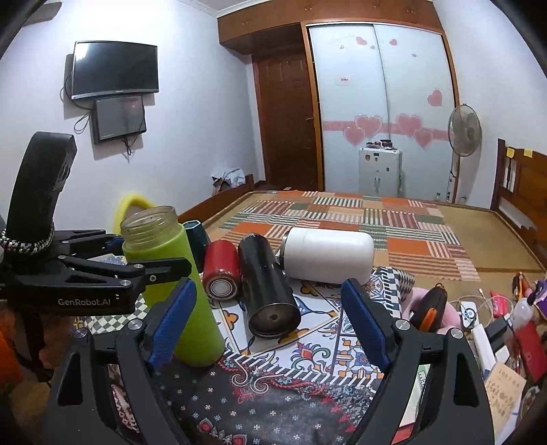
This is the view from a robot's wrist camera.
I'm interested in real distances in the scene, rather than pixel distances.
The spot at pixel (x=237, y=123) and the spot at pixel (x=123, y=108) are 1.63 m apart.
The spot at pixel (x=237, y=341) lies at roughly 0.24 m from the camera.
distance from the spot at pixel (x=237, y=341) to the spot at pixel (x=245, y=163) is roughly 2.65 m
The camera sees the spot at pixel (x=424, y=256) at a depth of 0.61 m.
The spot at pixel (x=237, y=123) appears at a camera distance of 2.41 m.
